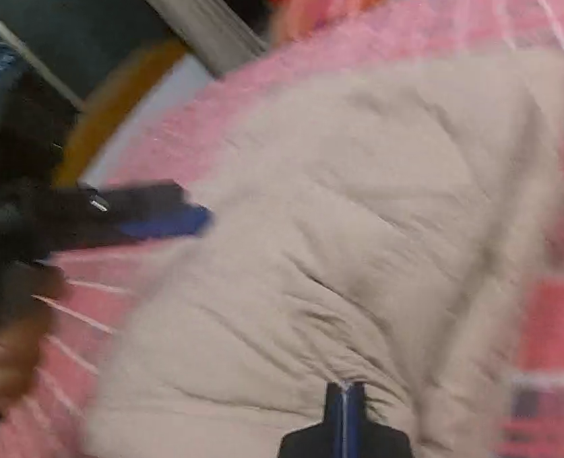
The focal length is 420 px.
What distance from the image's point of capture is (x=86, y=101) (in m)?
1.823

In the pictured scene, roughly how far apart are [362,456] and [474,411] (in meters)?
0.060

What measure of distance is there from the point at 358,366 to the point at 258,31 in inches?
98.86

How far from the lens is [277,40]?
4.905 feet

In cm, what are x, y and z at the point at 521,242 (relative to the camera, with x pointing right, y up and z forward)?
(9.0, -0.3, 13.9)

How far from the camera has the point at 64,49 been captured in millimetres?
1737

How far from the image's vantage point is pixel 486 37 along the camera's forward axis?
0.287 meters

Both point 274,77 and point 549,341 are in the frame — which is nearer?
point 549,341

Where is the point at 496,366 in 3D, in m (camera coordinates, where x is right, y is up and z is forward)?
(0.074, -0.046, 0.124)

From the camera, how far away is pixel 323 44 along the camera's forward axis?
20.99 inches

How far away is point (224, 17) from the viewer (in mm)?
2073

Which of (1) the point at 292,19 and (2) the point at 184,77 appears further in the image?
(2) the point at 184,77

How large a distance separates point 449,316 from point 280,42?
154.1 cm

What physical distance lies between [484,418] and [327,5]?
146.2 centimetres

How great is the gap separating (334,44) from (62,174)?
162.2 cm

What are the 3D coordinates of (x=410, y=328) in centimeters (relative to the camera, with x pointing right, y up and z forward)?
(4.2, -3.2, 12.9)

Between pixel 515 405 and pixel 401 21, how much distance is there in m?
0.434

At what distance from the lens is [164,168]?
2.041 ft

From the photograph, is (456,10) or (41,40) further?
(41,40)

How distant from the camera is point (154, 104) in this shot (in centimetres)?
198.0

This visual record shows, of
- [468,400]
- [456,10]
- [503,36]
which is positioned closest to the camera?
[468,400]

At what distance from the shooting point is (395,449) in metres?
0.081

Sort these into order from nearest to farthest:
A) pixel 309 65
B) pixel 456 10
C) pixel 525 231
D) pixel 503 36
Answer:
1. pixel 525 231
2. pixel 503 36
3. pixel 456 10
4. pixel 309 65
